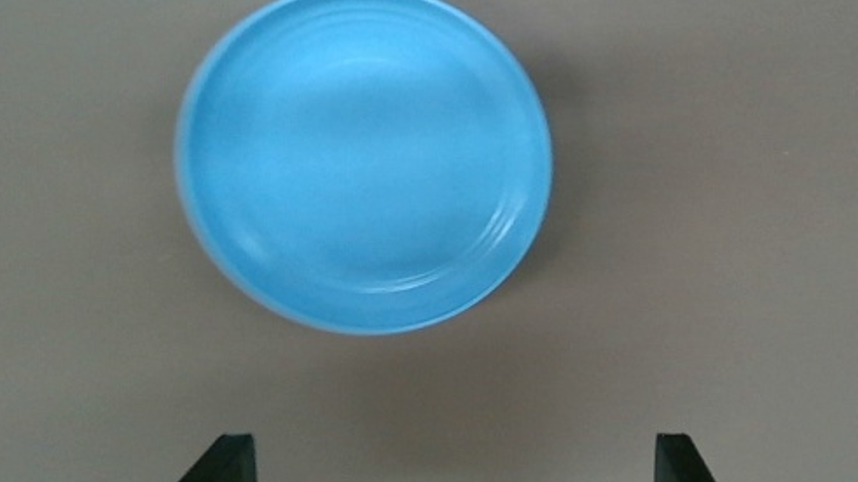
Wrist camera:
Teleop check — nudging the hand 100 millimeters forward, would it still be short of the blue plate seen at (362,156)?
yep
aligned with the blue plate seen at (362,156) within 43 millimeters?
nope
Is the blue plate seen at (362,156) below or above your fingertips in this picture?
above
